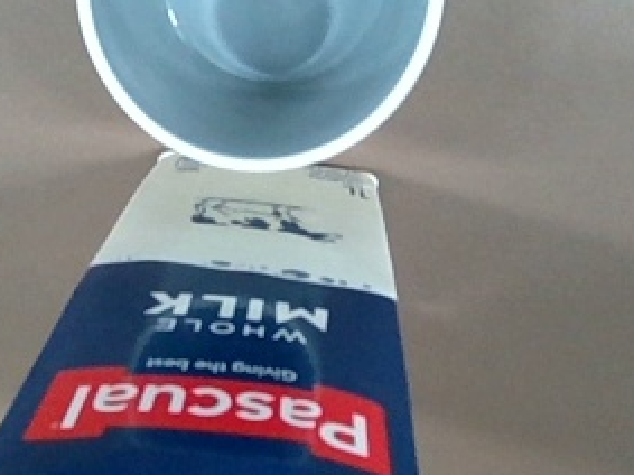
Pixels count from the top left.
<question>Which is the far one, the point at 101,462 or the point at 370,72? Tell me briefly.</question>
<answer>The point at 370,72 is the more distant one.</answer>
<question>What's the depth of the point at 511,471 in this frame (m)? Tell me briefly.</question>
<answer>0.345 meters or so.</answer>
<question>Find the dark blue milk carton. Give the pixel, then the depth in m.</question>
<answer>220,377, 0.136 meters</answer>
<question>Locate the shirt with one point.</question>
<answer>I don't see any shirt in this image.</answer>
